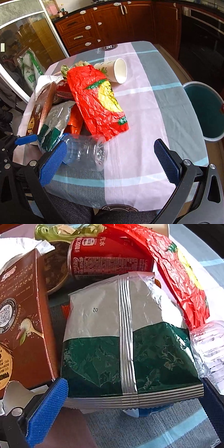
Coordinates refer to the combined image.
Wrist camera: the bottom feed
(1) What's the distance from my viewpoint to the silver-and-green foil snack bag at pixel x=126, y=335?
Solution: Looks like 11.5 cm.
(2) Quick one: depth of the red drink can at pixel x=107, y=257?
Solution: I'd estimate 15.4 cm.
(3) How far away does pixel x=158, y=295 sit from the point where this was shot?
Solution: 12.3 cm from the camera.
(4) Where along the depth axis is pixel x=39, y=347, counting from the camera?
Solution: Depth: 13.1 cm.
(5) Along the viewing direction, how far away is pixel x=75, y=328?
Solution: Maybe 13.2 cm.
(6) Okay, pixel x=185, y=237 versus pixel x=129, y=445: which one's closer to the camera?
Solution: Pixel x=129, y=445, by the look of it.
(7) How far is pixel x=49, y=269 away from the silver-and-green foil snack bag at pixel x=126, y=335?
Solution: Around 19.0 cm.
